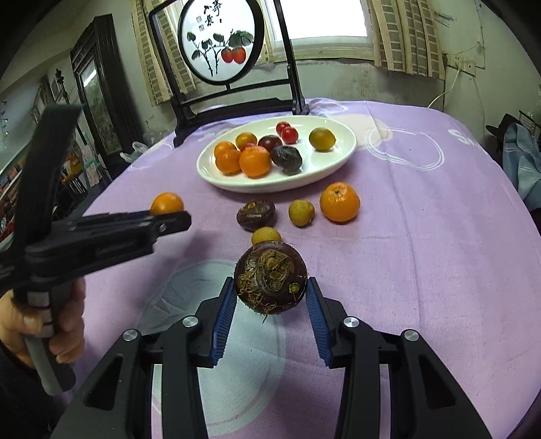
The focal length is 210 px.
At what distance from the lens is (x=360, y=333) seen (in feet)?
0.226

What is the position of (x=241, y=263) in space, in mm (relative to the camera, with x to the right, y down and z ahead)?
(-17, 19, 116)

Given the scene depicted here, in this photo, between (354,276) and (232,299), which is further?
(354,276)

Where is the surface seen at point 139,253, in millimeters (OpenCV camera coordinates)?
(-76, 14, 102)

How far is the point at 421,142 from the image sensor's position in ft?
0.913

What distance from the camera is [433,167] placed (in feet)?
0.763

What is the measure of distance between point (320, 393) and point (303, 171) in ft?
0.844

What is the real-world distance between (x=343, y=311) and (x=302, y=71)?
3.656ft

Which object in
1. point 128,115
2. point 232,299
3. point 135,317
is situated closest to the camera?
point 232,299

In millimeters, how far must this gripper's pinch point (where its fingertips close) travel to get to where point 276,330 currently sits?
47

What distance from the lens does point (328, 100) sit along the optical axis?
48.6 cm

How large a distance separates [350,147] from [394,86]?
0.883 m

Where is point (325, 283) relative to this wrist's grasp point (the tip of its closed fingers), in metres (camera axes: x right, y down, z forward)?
(0.044, 0.010, 0.041)

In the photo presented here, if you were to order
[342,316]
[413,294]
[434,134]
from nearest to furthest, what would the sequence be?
[342,316] → [413,294] → [434,134]

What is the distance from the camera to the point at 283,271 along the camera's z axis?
0.110 metres

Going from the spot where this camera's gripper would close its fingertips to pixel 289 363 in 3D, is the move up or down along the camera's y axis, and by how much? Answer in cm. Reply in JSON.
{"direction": "down", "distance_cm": 6.1}

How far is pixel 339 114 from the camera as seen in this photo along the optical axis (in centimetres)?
40.3

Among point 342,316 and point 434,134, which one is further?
point 434,134

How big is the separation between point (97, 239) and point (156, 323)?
12.8 centimetres

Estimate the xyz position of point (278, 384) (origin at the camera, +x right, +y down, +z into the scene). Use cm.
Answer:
(0.5, 11.1, 11.9)

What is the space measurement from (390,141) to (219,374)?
0.394 meters

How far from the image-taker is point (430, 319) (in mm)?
120

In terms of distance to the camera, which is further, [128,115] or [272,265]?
[128,115]

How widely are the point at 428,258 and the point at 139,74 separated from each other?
1.781m

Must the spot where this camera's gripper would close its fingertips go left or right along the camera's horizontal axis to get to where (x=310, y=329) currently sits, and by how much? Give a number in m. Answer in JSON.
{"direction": "right", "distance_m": 0.028}

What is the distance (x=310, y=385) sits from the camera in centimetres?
11.5

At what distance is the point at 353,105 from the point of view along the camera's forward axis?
43.2cm
